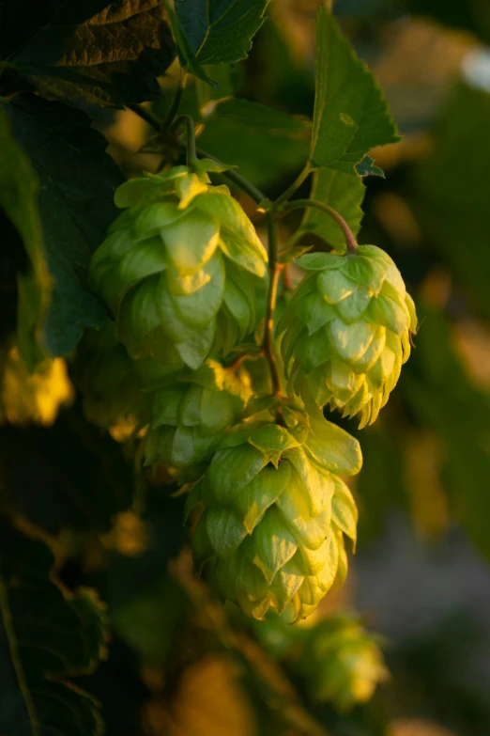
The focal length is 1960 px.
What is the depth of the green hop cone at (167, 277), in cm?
37.4
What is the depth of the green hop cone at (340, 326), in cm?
37.7
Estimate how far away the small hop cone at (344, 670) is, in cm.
58.4
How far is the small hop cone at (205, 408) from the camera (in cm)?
39.2
